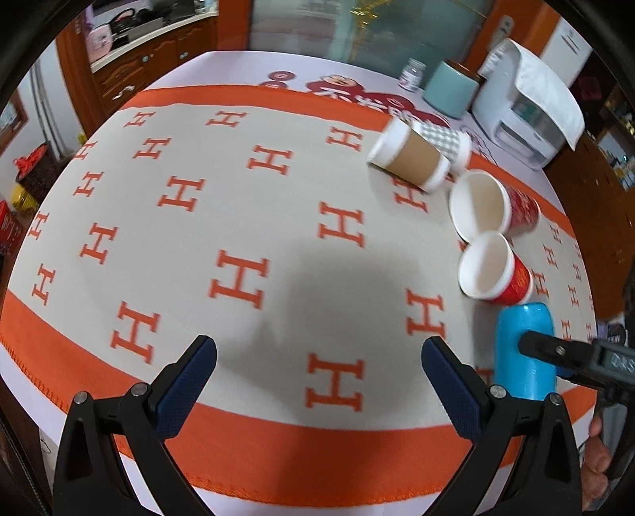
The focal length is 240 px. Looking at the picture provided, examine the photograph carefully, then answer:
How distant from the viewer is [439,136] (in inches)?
10.43

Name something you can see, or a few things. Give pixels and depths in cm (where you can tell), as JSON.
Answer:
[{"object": "teal canister", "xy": [449, 89], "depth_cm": 37.9}, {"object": "checked cup", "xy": [449, 141], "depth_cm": 26.3}, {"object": "brown-sleeved cup", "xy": [409, 159], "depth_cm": 24.3}, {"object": "blue cup", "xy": [517, 373]}, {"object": "white appliance", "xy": [524, 103]}, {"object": "H-patterned cloth", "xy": [238, 218], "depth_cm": 22.4}]

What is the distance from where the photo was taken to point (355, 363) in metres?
0.19

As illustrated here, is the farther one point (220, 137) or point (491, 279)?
point (220, 137)

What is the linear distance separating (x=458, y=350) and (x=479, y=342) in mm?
35

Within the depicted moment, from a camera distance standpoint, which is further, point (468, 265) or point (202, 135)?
point (202, 135)

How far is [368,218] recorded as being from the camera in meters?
0.25

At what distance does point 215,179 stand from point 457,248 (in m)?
0.29

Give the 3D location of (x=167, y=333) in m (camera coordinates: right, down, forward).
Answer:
(-0.122, 0.052, 0.170)

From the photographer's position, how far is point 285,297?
0.20 metres

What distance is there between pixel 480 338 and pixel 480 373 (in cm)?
3.8

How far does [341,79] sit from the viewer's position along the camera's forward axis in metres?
0.41

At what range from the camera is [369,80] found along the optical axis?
1.453 feet

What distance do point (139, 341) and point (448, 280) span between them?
1.002ft

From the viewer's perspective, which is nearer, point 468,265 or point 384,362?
point 384,362

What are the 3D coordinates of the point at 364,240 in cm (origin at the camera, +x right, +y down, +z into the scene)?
(4.7, -2.9, 23.7)

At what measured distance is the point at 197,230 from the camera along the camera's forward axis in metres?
0.21

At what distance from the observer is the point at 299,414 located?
0.540ft
